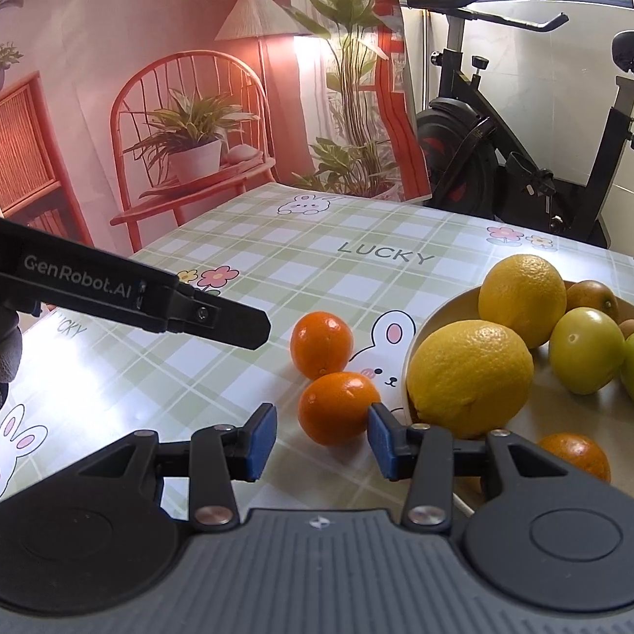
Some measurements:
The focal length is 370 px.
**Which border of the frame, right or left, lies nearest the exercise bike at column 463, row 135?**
Right.

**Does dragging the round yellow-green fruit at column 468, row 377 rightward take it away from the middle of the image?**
Yes.

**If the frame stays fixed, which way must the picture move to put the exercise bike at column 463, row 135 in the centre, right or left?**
Left.

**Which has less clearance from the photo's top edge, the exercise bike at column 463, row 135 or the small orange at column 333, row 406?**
The exercise bike.

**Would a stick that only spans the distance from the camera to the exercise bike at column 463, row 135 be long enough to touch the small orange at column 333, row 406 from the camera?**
Yes.

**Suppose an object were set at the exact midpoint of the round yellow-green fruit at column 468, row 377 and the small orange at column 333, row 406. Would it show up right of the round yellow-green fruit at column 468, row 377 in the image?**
No.

